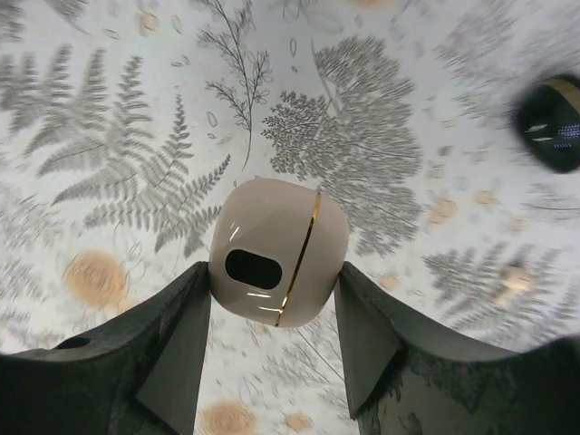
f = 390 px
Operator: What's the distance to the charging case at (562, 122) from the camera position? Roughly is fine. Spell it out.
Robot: Eight inches
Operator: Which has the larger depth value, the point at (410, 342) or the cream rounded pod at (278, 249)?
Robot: The cream rounded pod at (278, 249)
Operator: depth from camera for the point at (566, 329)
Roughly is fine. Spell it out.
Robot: Eleven inches
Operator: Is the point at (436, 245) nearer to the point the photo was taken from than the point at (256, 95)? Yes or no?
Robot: No
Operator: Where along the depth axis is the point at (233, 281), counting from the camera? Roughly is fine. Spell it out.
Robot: Five inches
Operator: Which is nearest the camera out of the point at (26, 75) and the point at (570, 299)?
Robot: The point at (26, 75)
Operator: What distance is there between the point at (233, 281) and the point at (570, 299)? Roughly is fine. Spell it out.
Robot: Ten inches
